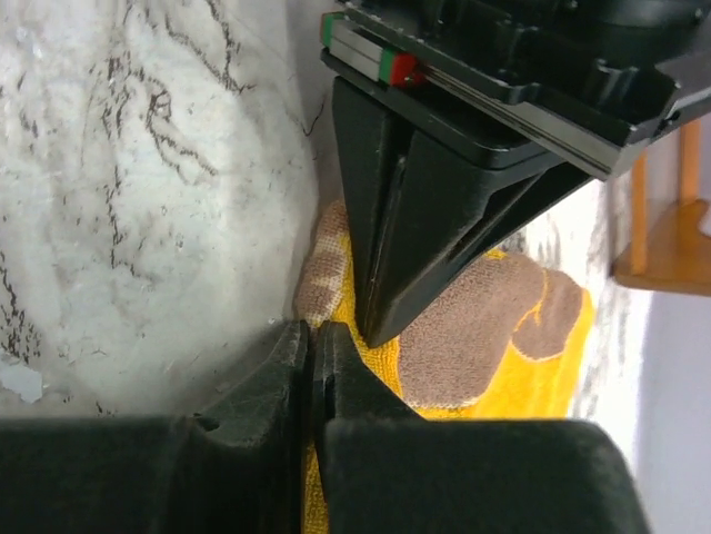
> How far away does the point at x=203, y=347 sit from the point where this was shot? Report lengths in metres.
0.130 metres
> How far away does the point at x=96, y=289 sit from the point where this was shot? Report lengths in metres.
0.108 metres
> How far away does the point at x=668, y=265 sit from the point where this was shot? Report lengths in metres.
0.370 metres
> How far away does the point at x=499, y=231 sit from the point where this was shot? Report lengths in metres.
0.147 metres
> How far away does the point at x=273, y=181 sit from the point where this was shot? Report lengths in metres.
0.142 metres
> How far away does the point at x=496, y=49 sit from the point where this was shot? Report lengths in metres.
0.093 metres
